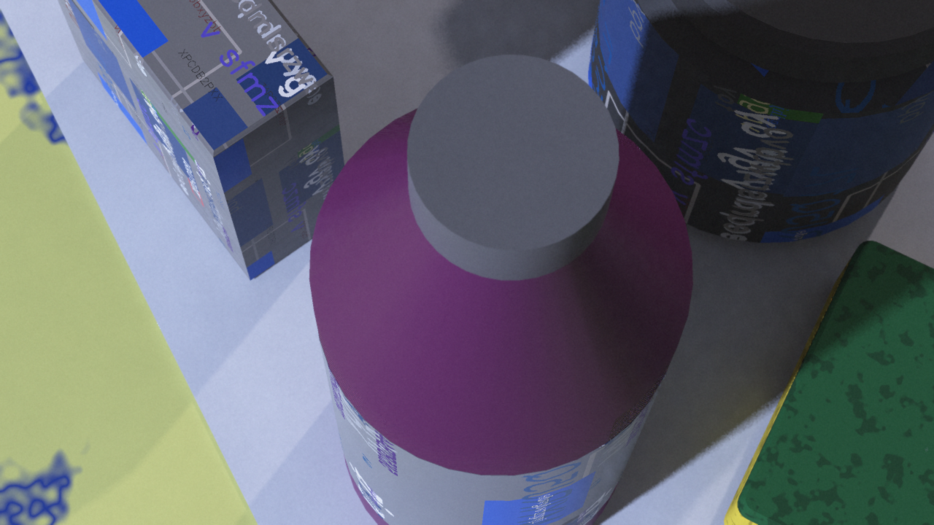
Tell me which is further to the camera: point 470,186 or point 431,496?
point 431,496

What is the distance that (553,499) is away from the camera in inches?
13.26

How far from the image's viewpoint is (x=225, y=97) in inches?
13.98

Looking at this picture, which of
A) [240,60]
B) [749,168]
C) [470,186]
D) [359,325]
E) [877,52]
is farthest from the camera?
[749,168]

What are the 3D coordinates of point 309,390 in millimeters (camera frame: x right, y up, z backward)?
(-36, -29, -414)

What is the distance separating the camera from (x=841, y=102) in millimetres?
351

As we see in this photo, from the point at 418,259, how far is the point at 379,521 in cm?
13.4

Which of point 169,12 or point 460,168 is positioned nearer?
point 460,168

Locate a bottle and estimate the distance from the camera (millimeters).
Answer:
[497, 300], 273 millimeters

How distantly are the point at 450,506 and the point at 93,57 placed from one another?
148 mm

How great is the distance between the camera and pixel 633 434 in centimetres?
33.2

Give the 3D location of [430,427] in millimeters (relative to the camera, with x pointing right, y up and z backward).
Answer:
(-6, -27, -293)

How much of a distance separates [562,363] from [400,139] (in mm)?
46

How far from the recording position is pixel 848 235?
429 mm

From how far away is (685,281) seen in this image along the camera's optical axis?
0.990ft

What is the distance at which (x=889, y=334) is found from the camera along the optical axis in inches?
15.50

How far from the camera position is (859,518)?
38.0 centimetres

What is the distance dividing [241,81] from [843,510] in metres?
0.152
